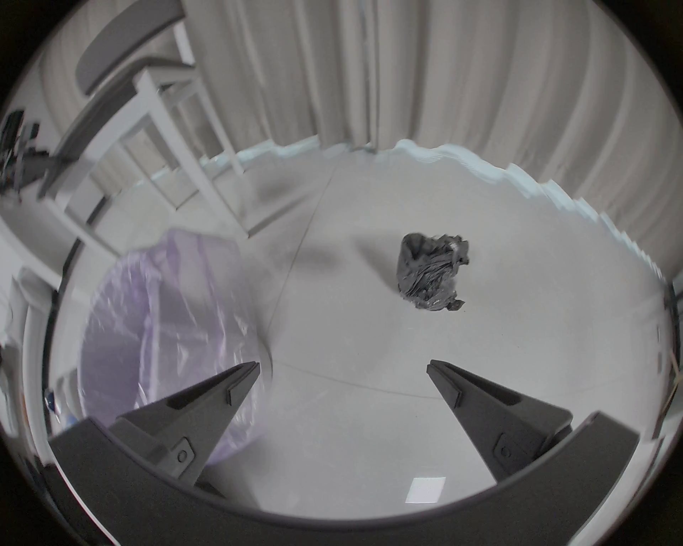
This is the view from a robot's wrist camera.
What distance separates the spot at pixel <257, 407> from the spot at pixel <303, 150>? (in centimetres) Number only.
81.1
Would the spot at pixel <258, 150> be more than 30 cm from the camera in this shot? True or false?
True
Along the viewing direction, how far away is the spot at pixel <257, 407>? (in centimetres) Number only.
26.1
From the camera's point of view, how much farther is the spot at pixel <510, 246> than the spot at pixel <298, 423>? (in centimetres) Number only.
9.8
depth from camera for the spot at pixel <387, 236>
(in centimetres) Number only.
39.5
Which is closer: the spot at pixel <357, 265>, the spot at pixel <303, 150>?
spot at pixel <357, 265>
